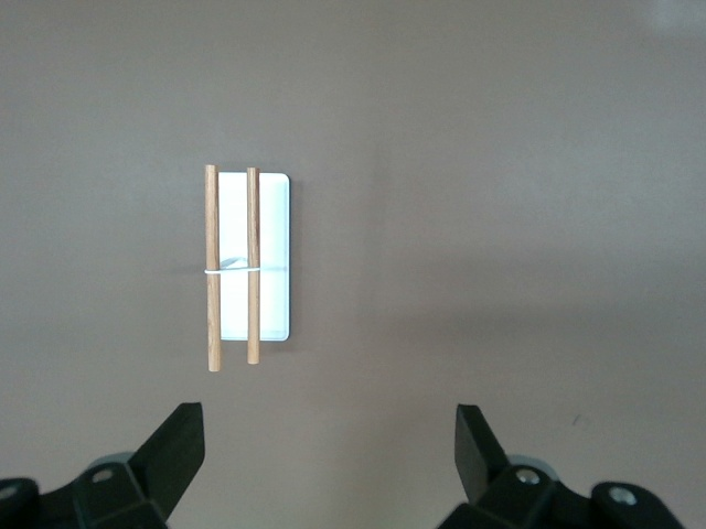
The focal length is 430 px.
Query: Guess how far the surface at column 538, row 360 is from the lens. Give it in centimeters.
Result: 65.1
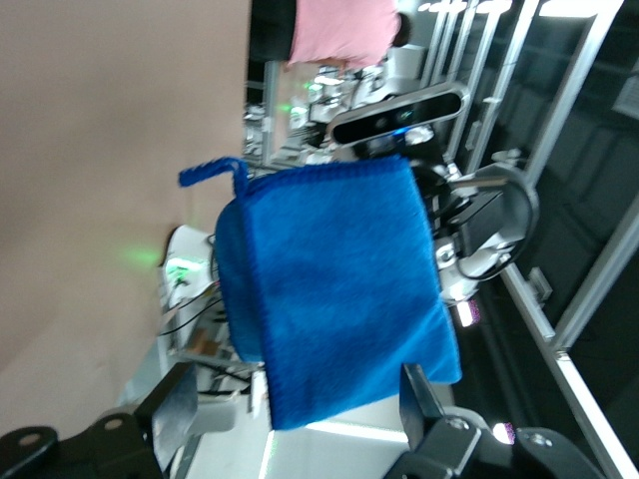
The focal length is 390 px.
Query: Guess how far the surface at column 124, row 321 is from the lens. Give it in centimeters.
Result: 84.1
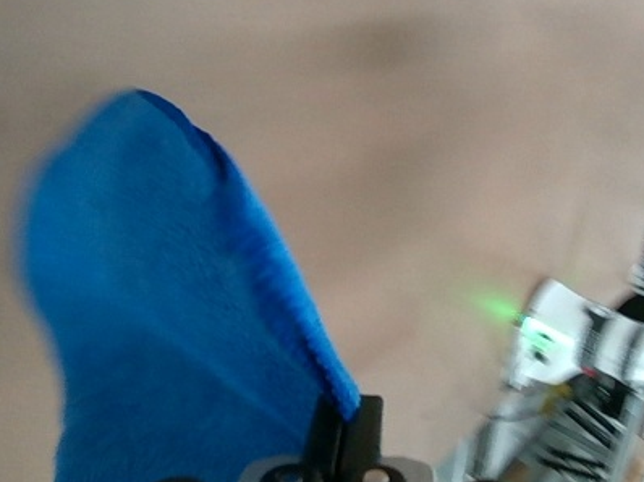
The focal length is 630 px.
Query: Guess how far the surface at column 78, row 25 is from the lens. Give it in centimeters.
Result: 42.6
